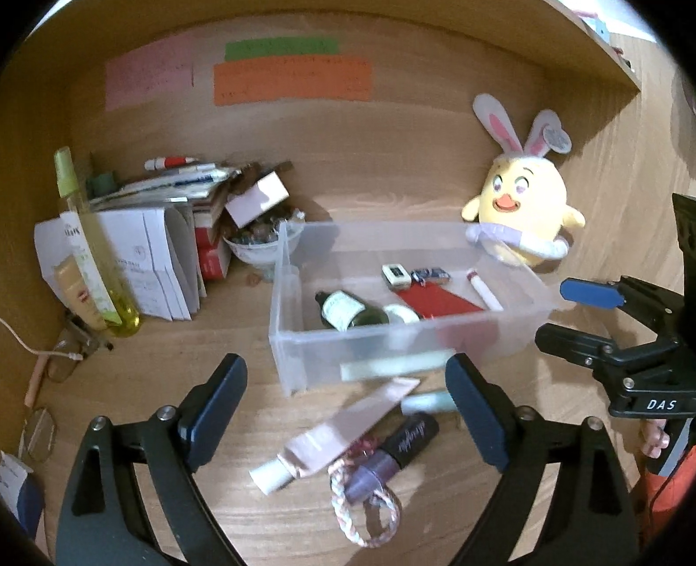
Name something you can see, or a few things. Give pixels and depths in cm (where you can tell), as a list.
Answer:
- small white tube [484,290]: 31.1 cm
- pink tube [333,432]: 17.4 cm
- wooden worktop [205,351]: 23.8 cm
- yellow bunny-eared plush [521,209]: 31.3 cm
- dark green bottle [351,310]: 21.9 cm
- clear plastic bin [302,351]

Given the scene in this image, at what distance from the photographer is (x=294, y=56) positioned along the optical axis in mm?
254

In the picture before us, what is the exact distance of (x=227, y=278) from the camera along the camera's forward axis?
13.03 inches

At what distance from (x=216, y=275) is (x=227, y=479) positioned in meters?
0.232

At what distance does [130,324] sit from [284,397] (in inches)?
8.15

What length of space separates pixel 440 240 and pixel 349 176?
160mm

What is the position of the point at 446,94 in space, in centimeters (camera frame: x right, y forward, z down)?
(14.9, 31.8, -28.3)

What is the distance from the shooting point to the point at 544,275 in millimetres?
372

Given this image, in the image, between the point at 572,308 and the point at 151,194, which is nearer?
the point at 151,194

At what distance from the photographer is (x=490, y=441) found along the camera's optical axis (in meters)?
0.064

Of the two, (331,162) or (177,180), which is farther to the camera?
(331,162)

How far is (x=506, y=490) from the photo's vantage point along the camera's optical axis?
4.0 centimetres

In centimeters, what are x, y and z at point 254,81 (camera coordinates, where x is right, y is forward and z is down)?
(-12.0, 26.4, -26.0)

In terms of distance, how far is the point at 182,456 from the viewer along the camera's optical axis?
0.178 ft

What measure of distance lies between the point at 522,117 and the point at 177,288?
581mm

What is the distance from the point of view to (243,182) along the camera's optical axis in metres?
0.272

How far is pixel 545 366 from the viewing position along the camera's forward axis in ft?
0.763

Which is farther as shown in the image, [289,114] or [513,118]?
[513,118]
